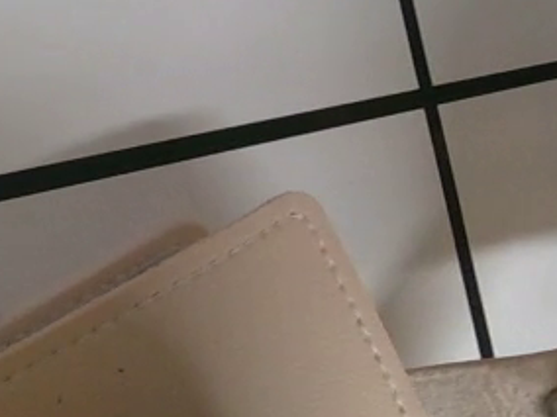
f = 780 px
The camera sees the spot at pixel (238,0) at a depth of 13.9 centimetres.
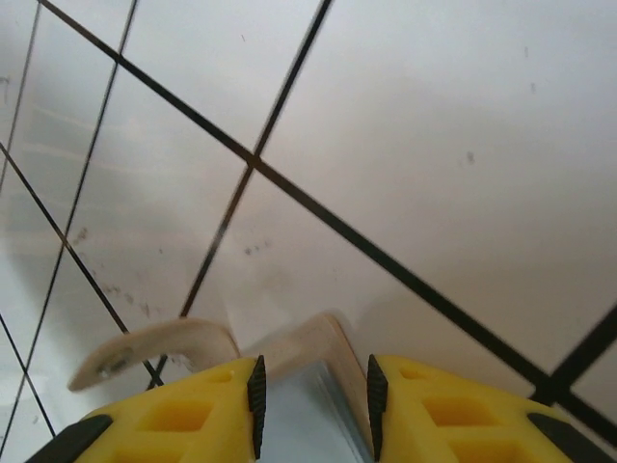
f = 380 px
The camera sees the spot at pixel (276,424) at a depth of 11.7 centimetres.
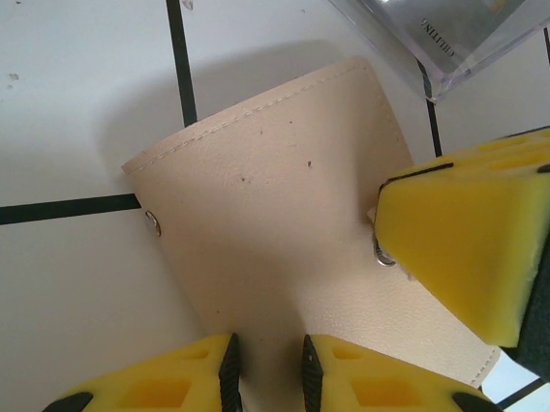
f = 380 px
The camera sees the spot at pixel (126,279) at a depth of 9.4 centimetres.
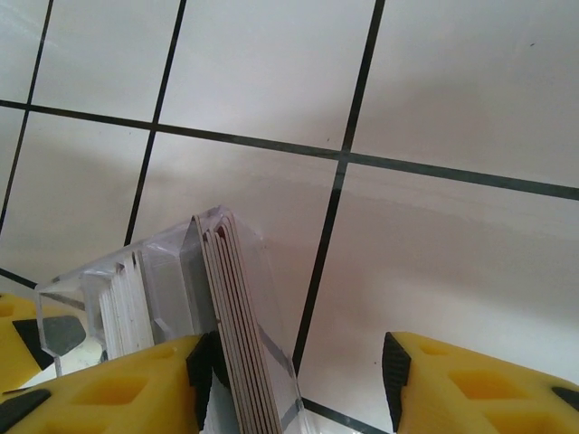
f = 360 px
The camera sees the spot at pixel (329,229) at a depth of 14.5 centimetres.
